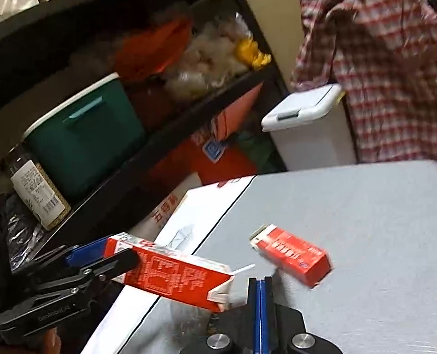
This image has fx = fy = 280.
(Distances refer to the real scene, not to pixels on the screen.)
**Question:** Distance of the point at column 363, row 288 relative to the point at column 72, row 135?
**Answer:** 48.9 centimeters.

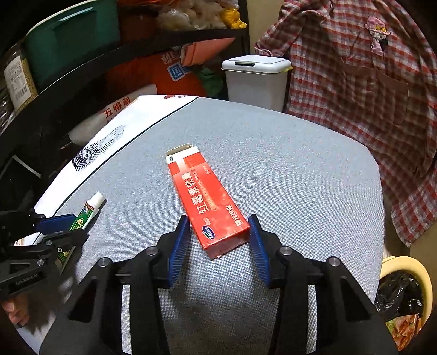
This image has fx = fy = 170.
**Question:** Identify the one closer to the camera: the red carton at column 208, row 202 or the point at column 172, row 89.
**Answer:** The red carton at column 208, row 202.

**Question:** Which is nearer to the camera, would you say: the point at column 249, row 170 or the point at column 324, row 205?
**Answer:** The point at column 324, row 205.

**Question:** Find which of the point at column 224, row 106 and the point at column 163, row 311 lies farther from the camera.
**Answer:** The point at column 224, row 106.

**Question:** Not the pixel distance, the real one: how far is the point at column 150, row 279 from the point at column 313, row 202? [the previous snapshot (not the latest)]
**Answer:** 26.0 centimeters.

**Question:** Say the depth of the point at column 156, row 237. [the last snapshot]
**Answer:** 13.3 centimeters.

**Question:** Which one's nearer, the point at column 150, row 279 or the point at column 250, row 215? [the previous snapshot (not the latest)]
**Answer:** The point at column 150, row 279.

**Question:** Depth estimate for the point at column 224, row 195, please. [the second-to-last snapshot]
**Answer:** 53.9 centimeters.

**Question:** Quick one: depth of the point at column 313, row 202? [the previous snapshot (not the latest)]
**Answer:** 39.0 centimeters.

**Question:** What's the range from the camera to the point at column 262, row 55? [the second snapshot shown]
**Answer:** 51.1 centimeters.

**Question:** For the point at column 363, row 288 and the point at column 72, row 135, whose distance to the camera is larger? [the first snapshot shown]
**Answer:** The point at column 72, row 135.

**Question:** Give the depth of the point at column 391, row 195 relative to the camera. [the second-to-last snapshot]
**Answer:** 31.9 centimeters.

